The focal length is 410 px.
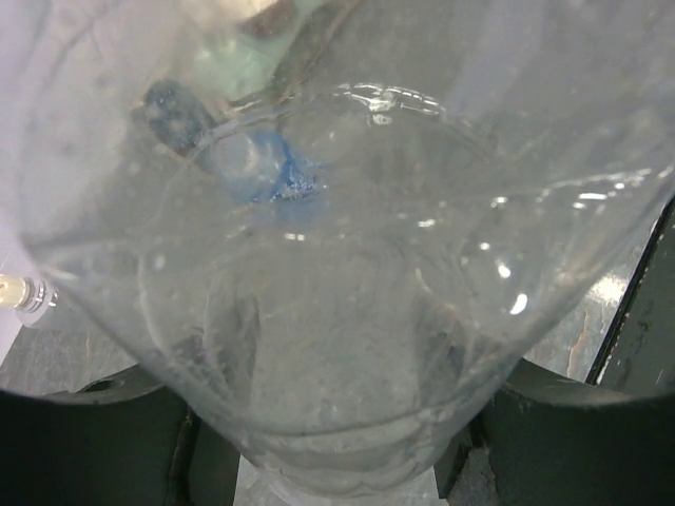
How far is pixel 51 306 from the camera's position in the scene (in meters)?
0.430

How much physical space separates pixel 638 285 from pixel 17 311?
60.2 cm

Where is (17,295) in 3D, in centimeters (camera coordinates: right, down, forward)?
(-32.2, 4.0, 40.3)

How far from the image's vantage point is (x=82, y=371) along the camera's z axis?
570 millimetres

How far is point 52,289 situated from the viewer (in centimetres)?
43.4

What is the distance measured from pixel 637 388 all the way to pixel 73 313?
559 millimetres

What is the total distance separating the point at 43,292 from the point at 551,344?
50.9 centimetres

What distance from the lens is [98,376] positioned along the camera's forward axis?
0.558 meters

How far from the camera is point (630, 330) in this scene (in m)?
0.359

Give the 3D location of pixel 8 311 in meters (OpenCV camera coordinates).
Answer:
(-0.522, 0.088, 0.637)

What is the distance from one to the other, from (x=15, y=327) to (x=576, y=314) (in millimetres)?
782

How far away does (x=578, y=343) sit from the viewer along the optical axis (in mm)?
371

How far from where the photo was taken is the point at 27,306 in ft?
1.361

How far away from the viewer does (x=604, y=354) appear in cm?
36.2

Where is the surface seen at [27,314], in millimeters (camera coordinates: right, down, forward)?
(-326, 62, 422)

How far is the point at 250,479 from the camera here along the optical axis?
449mm
